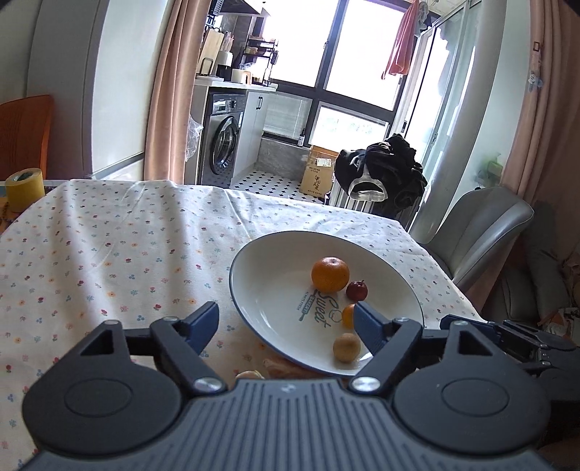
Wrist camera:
Jaw opening for the small orange fruit at (331,274)? [mm] Answer in JSON.
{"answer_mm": 43}
I want to know how far the small orange fruit at (331,274) is from the small round brown fruit at (347,345). [mm] Answer in JSON.
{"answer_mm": 90}
